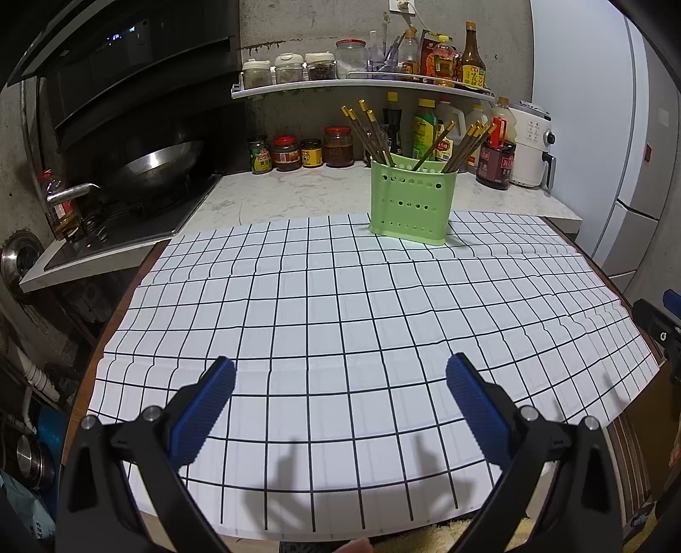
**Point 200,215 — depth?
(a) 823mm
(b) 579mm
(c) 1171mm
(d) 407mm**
b

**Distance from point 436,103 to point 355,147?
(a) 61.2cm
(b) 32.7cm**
b

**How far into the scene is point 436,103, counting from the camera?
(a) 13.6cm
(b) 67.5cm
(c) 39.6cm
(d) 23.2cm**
b

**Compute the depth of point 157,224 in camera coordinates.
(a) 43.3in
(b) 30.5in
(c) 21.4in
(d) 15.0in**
c

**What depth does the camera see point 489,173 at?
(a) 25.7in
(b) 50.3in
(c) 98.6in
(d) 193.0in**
a

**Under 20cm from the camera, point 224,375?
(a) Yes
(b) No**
a

